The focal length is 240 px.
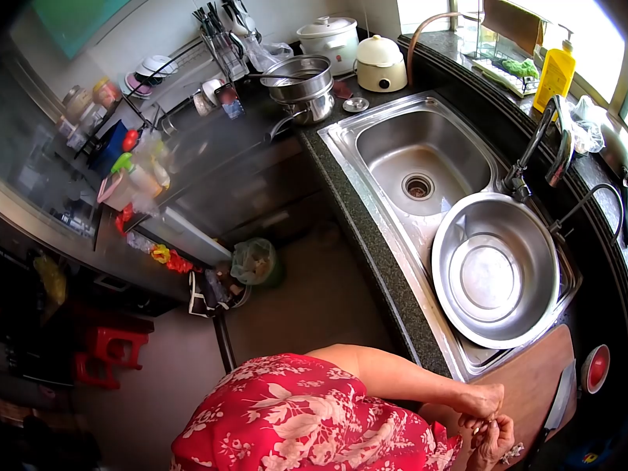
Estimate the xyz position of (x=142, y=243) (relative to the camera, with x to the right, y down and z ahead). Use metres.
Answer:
(-0.830, 0.037, 0.954)

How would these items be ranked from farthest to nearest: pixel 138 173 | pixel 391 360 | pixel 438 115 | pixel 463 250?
pixel 138 173, pixel 438 115, pixel 463 250, pixel 391 360

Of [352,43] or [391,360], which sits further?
[352,43]

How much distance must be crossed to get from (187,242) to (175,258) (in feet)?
0.37

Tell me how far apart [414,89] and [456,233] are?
0.56 meters

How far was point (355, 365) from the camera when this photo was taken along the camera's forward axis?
0.909 feet

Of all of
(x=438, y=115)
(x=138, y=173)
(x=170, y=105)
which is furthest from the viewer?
(x=170, y=105)

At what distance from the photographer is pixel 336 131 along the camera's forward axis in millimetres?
679

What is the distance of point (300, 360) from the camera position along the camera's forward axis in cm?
23.1

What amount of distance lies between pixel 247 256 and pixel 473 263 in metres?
1.04

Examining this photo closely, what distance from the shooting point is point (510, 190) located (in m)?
0.46

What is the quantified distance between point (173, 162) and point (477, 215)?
1.06 meters

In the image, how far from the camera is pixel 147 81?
0.64 meters

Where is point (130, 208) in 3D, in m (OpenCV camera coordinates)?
(-0.779, -0.116, 0.801)

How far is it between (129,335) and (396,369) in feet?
7.24

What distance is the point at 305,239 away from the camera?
1429 millimetres

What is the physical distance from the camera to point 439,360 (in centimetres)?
37.2

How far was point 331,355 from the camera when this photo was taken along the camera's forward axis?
27.6 cm

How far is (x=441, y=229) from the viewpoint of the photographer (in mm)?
456

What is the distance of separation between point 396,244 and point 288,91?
51.3 cm

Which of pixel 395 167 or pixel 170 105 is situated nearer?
pixel 395 167

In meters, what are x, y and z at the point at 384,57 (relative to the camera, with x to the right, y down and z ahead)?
(0.230, -0.577, 0.601)

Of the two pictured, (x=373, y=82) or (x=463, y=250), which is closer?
(x=463, y=250)
